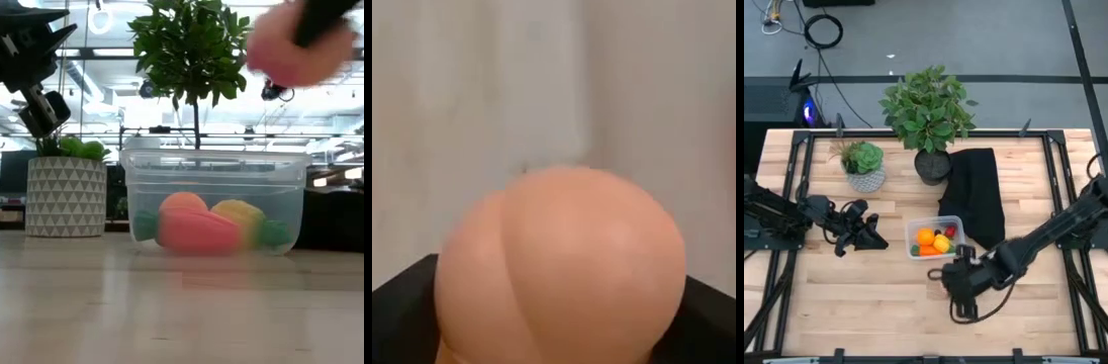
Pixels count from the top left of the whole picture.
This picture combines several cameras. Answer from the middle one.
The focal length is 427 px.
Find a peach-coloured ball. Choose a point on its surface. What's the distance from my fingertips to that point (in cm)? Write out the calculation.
Where the fingertips would meet: pixel (544, 271), depth ~ 10.9 cm
Peach-coloured ball: pixel (559, 274), depth ~ 8.2 cm
Ahead = object depth - fingertip depth = 8.2 - 10.9 = -2.7 cm
Right of the fingertips ~ 0.0 cm
Down from the fingertips ~ -0.4 cm
Total distance = sqrt(ahead**2 + right**2 + down**2) = sqrt((-2.7)**2 + 0.0**2 + (-0.4)**2) = 2.7 cm
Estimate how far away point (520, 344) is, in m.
0.085
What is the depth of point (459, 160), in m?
0.228
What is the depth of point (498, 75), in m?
0.234
